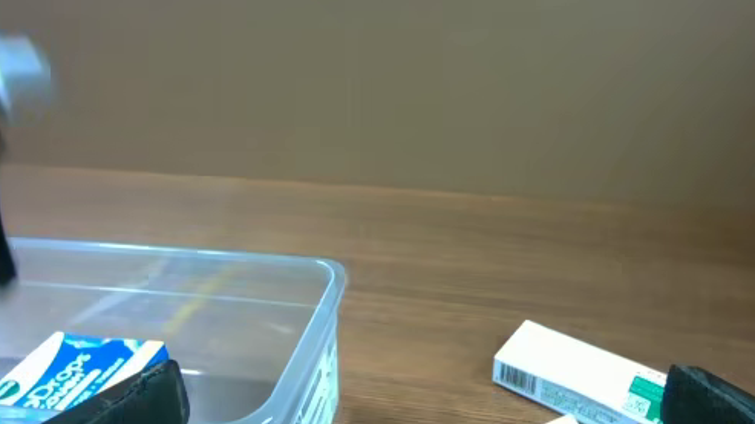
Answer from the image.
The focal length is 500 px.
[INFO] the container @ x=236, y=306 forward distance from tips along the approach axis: 18.3 centimeters
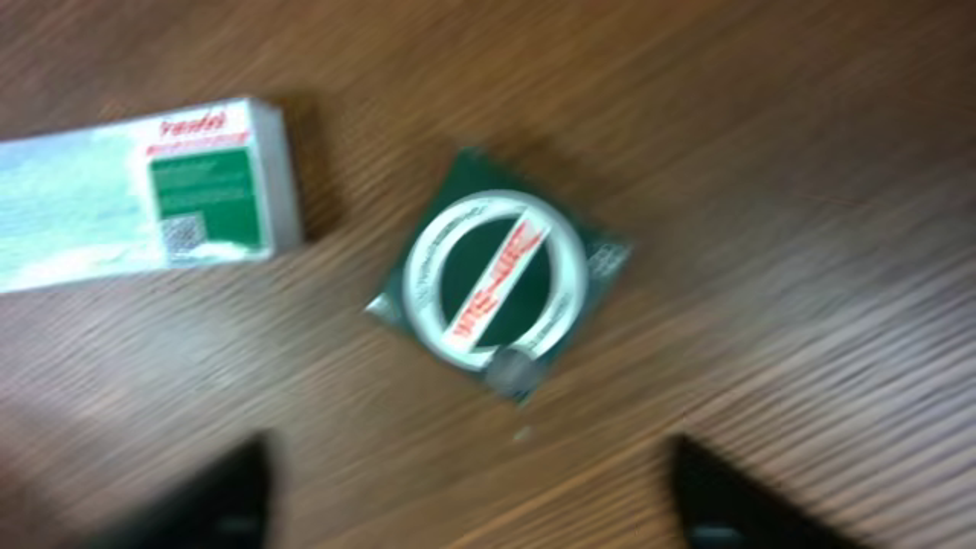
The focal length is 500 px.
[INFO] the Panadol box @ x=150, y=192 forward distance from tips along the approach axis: 8.5 centimeters
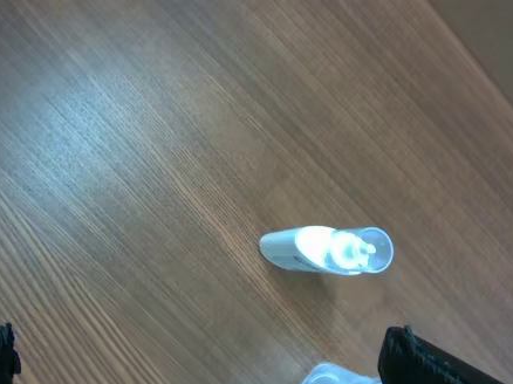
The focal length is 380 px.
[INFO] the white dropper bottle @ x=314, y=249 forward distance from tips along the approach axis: 17.0 centimeters
